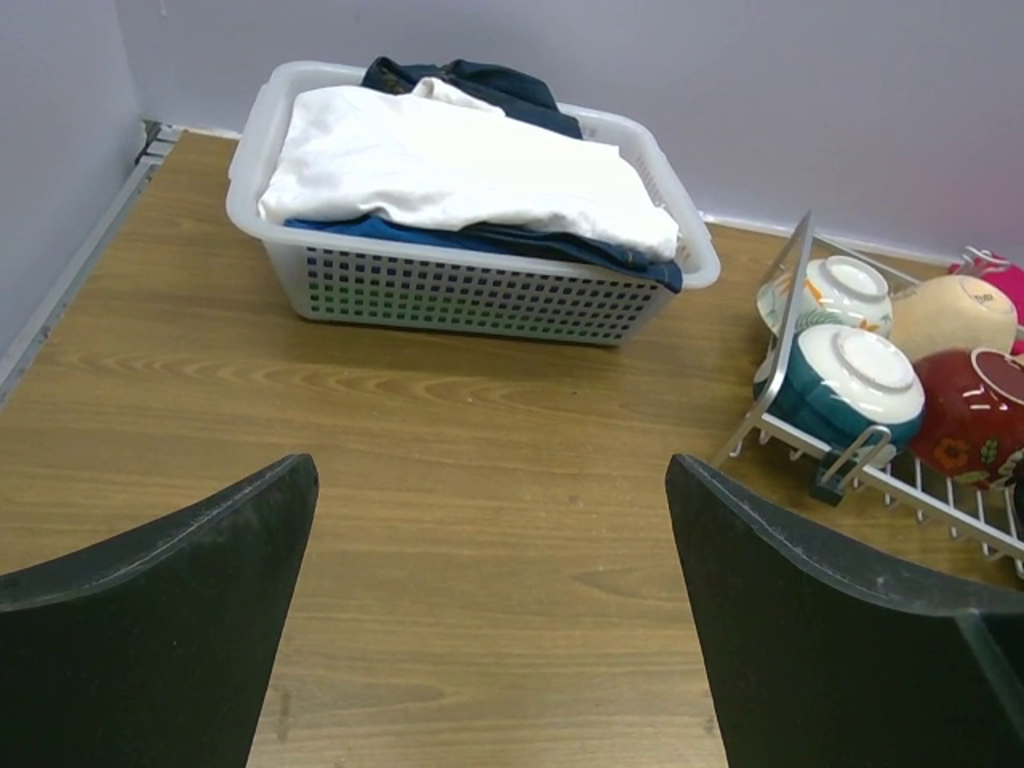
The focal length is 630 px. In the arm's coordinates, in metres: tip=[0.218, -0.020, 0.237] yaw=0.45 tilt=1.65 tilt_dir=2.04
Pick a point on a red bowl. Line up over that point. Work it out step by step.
Red bowl: pixel (968, 439)
Where the gripper would land: (403, 740)
Error right in the image ~ 0.369 m
Error up in the image ~ 0.195 m
Image right, in the arm's axes = (cos(yaw), sin(yaw)) = (cos(0.45), sin(0.45)) = (0.900, 0.435)
Image up, in the arm's axes = (-sin(yaw), cos(yaw)) = (-0.435, 0.900)
Move = error right * image right + error up * image up = 0.369 * (0.900, 0.435) + 0.195 * (-0.435, 0.900) = (0.247, 0.336) m
Goal = tip + move = (0.218, -0.020) + (0.247, 0.336) = (0.465, 0.316) m
Distance to move = sqrt(0.247**2 + 0.336**2) = 0.417 m
Lined up to begin with (within 0.02 m)? 0.417 >= 0.02, so no
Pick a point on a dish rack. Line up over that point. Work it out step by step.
Dish rack: pixel (930, 503)
Where the gripper would land: (403, 740)
Error right in the image ~ 0.315 m
Error up in the image ~ 0.139 m
Image right, in the arm's axes = (cos(yaw), sin(yaw)) = (cos(0.45), sin(0.45)) = (0.900, 0.435)
Image up, in the arm's axes = (-sin(yaw), cos(yaw)) = (-0.435, 0.900)
Move = error right * image right + error up * image up = 0.315 * (0.900, 0.435) + 0.139 * (-0.435, 0.900) = (0.223, 0.262) m
Goal = tip + move = (0.218, -0.020) + (0.223, 0.262) = (0.441, 0.242) m
Distance to move = sqrt(0.223**2 + 0.262**2) = 0.344 m
Lined up to begin with (within 0.02 m)? 0.344 >= 0.02, so no
